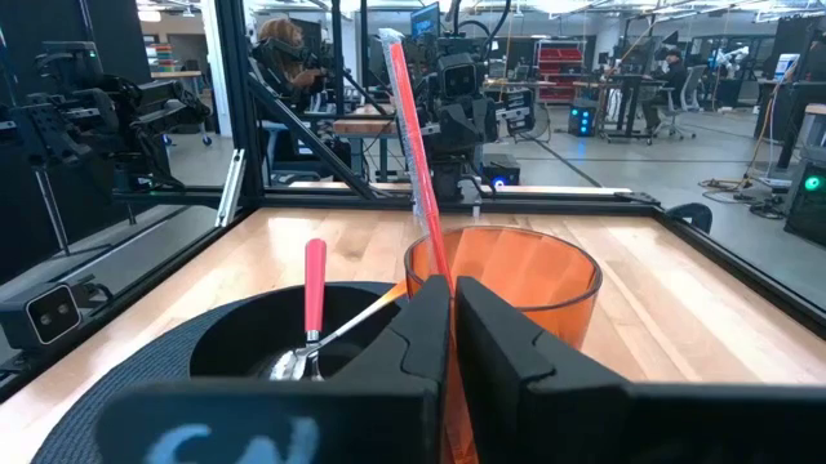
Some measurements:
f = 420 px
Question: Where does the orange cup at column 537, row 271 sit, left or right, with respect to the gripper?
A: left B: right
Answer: B

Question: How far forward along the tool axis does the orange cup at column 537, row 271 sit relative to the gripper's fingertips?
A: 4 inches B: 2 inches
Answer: A

